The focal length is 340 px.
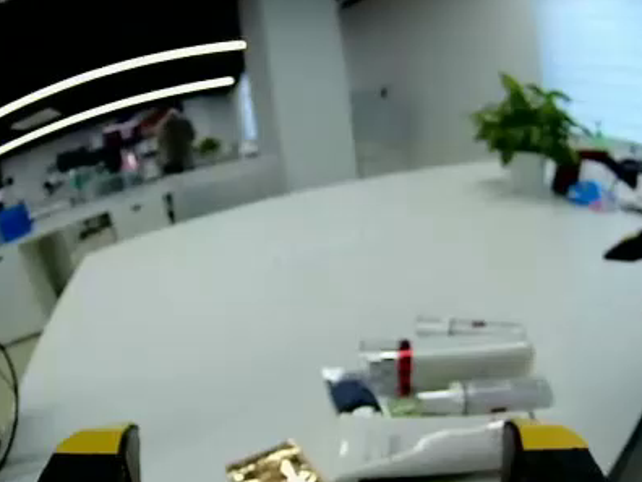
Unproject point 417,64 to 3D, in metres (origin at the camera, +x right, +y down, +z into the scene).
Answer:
(0.858, -1.595, 2.706)

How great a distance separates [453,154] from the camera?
2723mm

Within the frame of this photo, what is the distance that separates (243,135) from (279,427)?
5475 millimetres

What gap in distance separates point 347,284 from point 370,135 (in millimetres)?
3299

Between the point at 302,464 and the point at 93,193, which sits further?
the point at 93,193

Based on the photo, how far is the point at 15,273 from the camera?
1716 mm

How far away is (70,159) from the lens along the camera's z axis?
12.805ft

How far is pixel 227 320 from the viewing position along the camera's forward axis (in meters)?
0.457

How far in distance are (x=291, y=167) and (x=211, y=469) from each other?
9.180 ft

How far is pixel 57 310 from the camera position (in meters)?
0.559

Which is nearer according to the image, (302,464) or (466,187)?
(302,464)

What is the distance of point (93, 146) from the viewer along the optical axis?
4387 millimetres

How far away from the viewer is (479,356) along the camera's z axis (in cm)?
27.1

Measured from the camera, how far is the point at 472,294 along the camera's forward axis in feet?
1.452

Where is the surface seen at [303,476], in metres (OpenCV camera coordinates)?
(-0.012, 0.177, 0.216)

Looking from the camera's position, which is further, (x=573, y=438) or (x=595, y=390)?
(x=595, y=390)

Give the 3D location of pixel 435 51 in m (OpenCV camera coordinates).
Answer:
(0.966, -1.634, 2.497)

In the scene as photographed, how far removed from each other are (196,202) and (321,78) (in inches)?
78.06

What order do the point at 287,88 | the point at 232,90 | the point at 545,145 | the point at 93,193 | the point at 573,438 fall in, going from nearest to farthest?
the point at 573,438, the point at 545,145, the point at 287,88, the point at 93,193, the point at 232,90

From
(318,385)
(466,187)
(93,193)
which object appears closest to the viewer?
(318,385)

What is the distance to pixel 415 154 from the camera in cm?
308.7

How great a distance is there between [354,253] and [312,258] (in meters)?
0.078

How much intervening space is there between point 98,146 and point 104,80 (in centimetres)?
114.1
